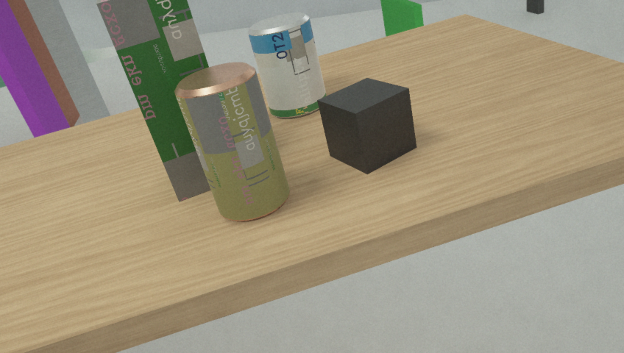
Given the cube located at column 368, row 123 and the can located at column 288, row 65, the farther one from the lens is the can.
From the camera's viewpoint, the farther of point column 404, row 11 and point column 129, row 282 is point column 404, row 11.
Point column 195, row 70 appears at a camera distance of 44.2 cm.
